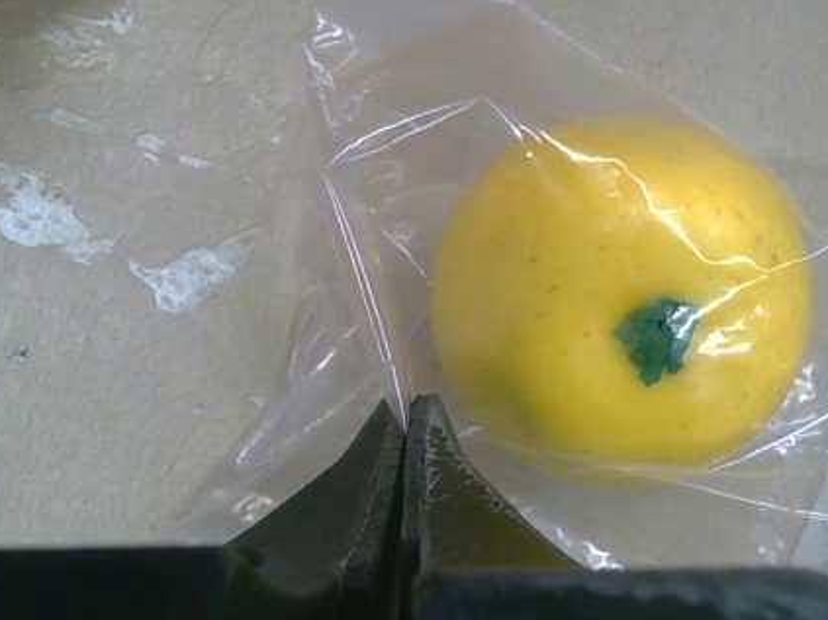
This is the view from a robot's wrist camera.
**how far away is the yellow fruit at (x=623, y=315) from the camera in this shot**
Approximately 134 mm.

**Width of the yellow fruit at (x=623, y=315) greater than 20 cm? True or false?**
False

